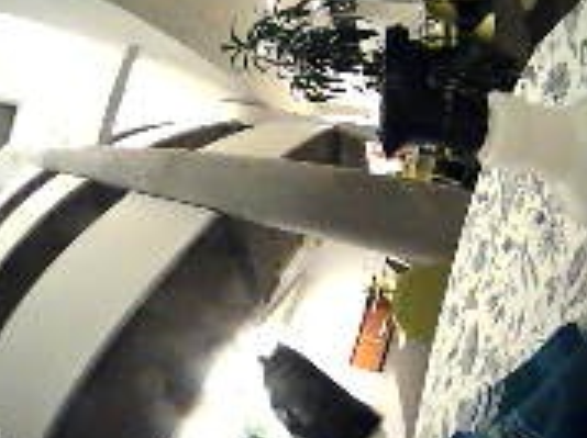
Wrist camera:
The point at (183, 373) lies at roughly 200 centimetres from the camera.
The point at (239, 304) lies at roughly 272 centimetres from the camera.
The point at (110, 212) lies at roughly 227 centimetres from the camera.
